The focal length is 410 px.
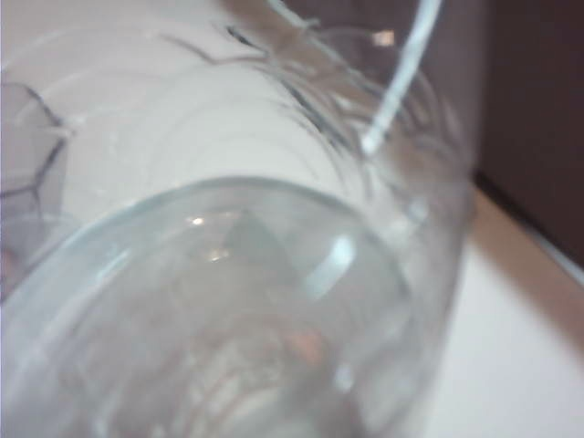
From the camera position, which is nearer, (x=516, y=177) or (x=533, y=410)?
(x=533, y=410)

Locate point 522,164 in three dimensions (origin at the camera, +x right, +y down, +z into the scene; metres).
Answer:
(0.244, -0.057, 0.452)

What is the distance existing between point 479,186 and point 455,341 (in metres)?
0.25

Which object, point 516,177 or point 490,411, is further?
point 516,177

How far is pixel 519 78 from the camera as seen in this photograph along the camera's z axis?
42.6 centimetres

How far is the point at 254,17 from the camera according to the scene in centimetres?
60.1

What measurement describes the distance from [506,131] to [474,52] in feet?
0.30

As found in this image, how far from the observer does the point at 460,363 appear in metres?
0.31

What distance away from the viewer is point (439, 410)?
0.27 meters

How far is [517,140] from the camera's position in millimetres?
447

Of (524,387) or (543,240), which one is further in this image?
(543,240)

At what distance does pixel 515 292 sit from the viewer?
1.290 ft

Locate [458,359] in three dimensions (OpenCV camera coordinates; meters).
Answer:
(0.120, 0.105, 0.309)

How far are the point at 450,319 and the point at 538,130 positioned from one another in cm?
23.2

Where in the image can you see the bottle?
[236,301]

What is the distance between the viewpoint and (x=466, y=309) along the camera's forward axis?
351 millimetres

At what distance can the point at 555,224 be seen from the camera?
17.55 inches

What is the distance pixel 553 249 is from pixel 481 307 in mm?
183
